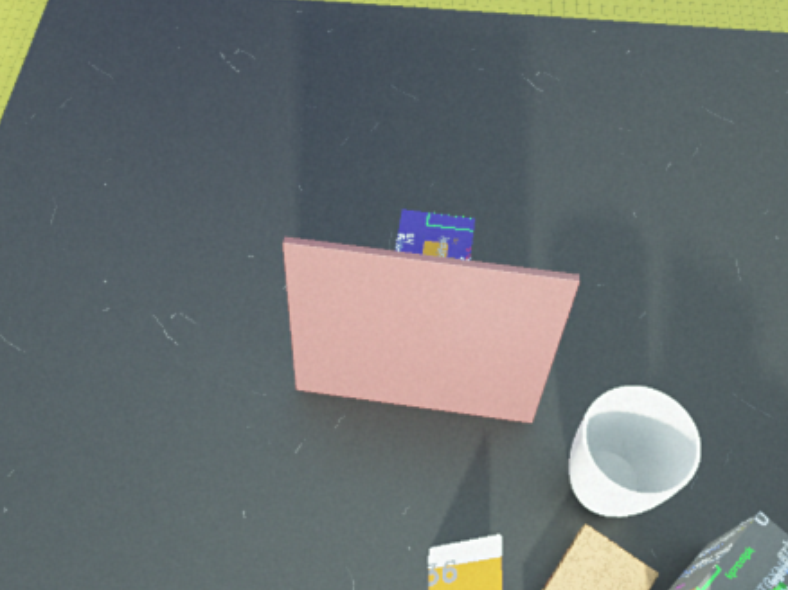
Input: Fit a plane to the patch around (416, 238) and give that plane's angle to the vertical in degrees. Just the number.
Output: 90
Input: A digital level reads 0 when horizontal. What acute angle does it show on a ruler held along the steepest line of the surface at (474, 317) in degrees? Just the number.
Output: 79
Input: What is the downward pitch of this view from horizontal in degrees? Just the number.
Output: 60
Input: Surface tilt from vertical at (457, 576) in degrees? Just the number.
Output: 41
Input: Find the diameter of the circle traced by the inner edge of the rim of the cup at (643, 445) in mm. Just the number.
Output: 66
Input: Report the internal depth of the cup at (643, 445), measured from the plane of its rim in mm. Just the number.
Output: 84
